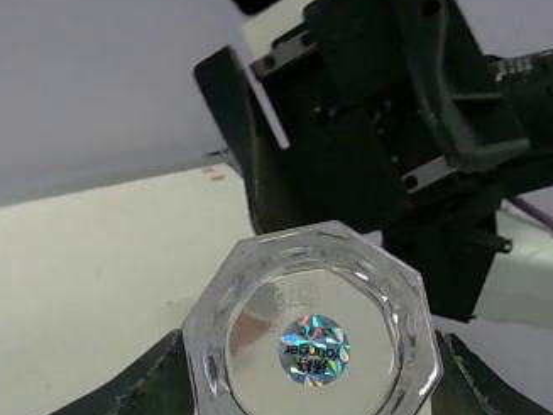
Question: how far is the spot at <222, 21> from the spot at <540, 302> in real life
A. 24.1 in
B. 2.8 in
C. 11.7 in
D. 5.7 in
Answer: A

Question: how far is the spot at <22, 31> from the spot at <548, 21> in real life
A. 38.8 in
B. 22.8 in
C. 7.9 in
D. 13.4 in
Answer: B

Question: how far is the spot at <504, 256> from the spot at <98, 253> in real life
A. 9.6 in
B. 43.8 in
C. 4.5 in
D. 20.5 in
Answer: D

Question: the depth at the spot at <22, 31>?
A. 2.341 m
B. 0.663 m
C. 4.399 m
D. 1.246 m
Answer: B

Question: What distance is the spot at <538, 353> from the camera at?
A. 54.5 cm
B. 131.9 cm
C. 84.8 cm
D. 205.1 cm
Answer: C

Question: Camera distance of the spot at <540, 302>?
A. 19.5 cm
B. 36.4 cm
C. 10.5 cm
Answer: B

